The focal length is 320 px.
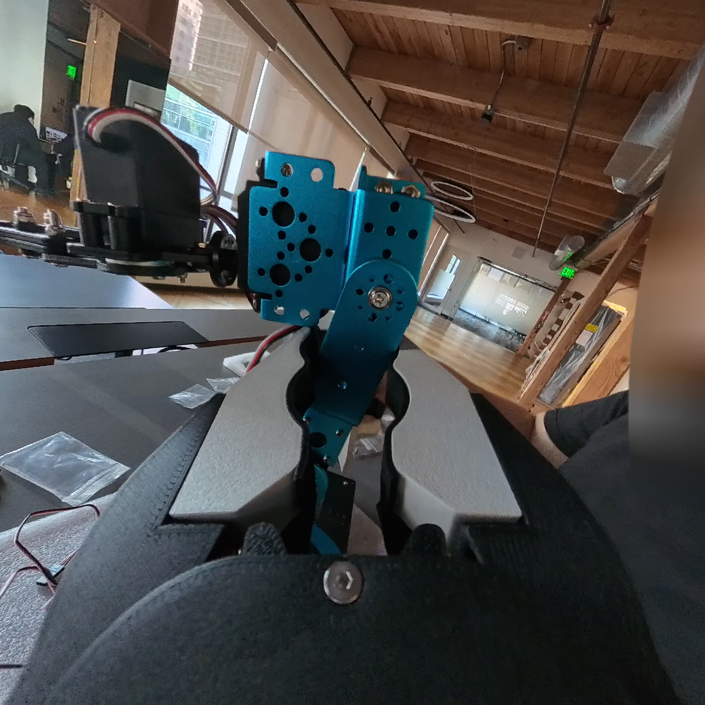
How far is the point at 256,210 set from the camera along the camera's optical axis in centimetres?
11.1

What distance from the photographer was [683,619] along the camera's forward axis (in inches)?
8.23

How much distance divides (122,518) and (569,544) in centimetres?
8.4

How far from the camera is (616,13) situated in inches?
84.82

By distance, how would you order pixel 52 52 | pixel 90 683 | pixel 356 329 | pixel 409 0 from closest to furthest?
pixel 90 683
pixel 356 329
pixel 52 52
pixel 409 0

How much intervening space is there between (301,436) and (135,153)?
0.13 m

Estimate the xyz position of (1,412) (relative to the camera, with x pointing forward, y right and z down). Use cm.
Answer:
(34.3, -37.4, 6.4)

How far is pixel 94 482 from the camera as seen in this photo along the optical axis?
1.021ft

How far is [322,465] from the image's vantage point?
0.480 ft

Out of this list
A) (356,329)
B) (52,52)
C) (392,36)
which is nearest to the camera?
(356,329)

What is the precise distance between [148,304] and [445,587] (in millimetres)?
1912

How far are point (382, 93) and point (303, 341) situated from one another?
250.52 inches

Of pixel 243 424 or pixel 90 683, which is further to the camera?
pixel 243 424

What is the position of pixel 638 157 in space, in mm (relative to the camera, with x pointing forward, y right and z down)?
(2586, 2262, -1542)

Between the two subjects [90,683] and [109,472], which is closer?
[90,683]

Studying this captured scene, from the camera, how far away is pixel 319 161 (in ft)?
0.35

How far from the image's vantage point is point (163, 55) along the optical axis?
2430mm

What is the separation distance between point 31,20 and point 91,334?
2758 millimetres

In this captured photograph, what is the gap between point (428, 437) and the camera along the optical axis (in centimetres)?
7.9

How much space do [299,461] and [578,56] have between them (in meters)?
4.30

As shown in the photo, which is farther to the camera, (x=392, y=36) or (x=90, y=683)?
(x=392, y=36)

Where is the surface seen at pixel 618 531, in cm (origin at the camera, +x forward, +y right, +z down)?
(26.7, 22.1, 15.0)

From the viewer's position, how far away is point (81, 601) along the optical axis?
51 mm
